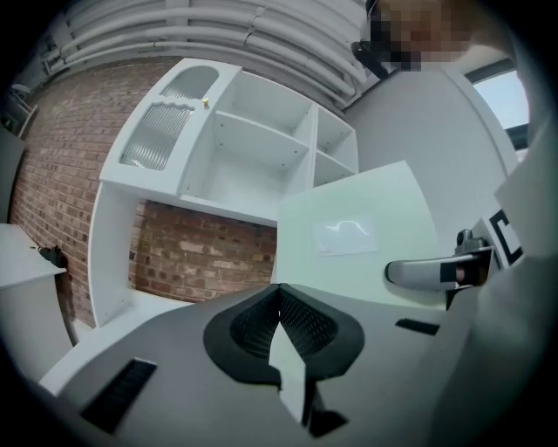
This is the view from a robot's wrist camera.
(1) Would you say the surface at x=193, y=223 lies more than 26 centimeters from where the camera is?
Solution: Yes
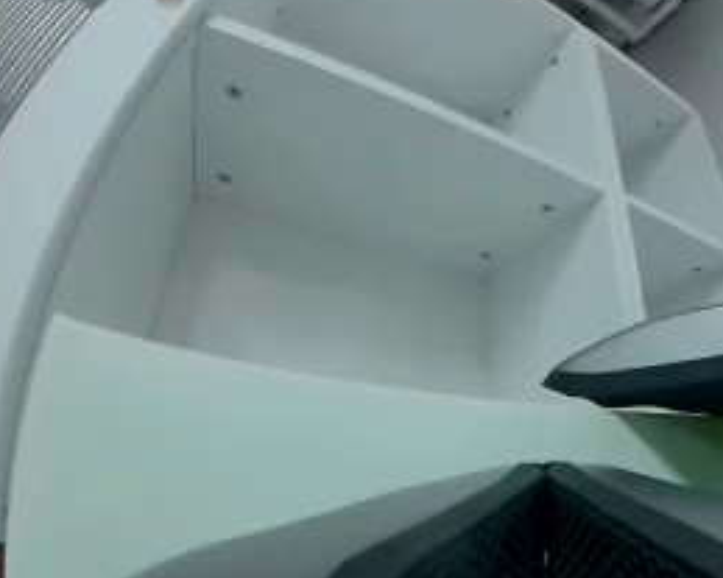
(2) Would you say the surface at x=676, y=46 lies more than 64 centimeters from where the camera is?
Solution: Yes
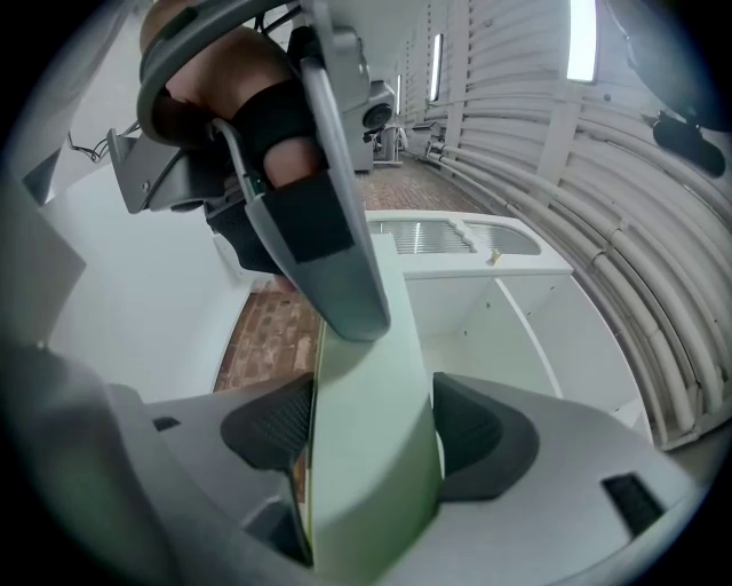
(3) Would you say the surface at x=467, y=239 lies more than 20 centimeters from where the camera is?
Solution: Yes
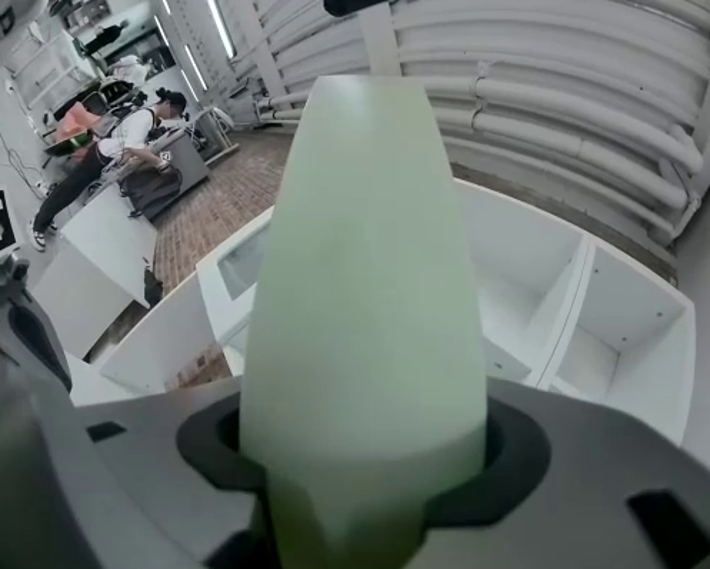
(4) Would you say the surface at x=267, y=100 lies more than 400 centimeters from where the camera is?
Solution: No
